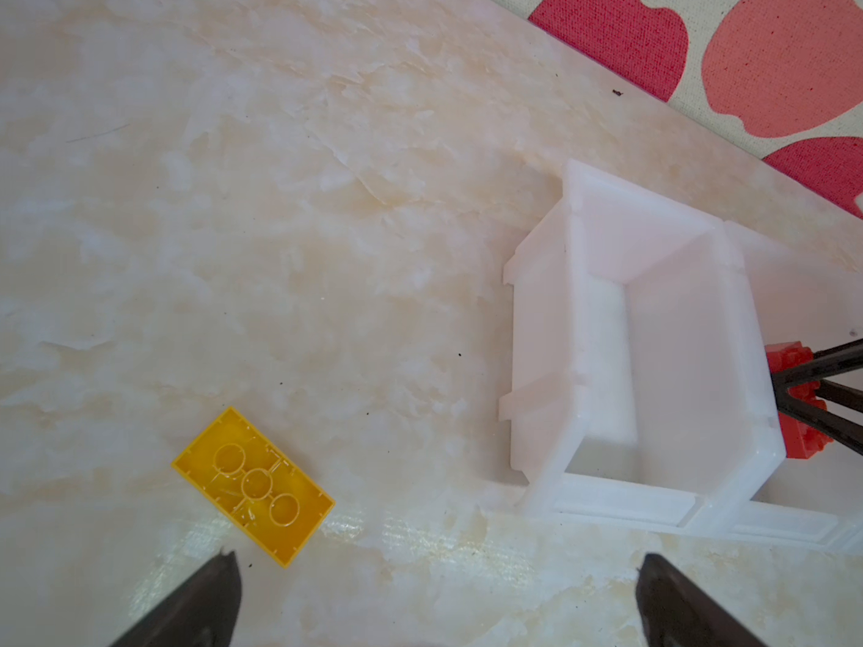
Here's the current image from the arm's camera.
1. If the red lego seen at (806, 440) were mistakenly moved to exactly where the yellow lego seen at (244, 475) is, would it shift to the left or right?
left
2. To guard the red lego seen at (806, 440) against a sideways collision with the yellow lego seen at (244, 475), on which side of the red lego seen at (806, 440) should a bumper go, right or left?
left
